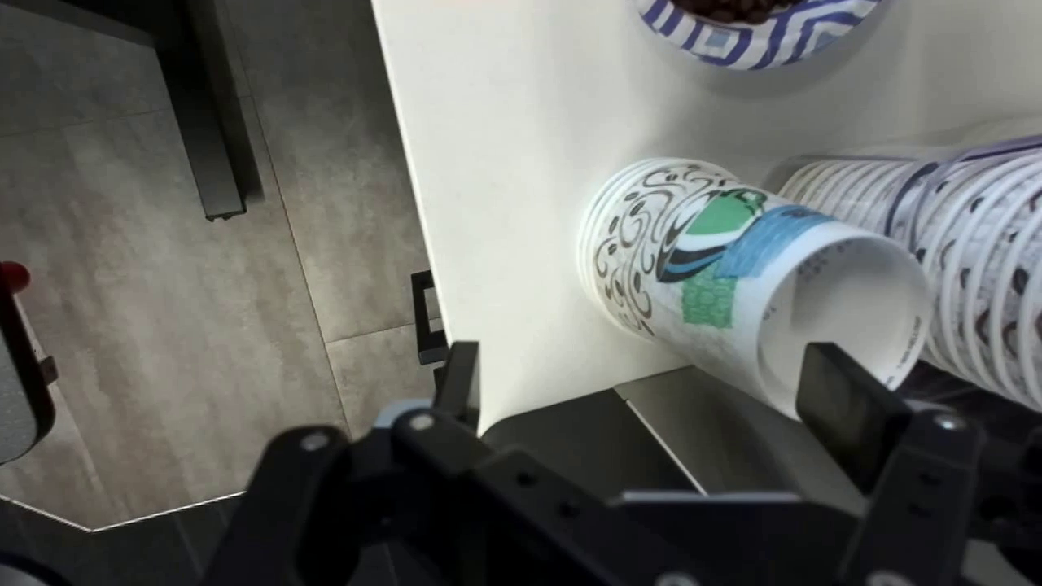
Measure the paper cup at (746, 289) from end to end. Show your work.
True size ≈ 14.5 cm
Edges: (584, 222), (915, 359)
Apparent size = sqrt((915 - 584)^2 + (359 - 222)^2) = 358 px
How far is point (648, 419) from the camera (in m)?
0.295
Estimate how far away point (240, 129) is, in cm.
103.1
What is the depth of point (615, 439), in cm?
28.6
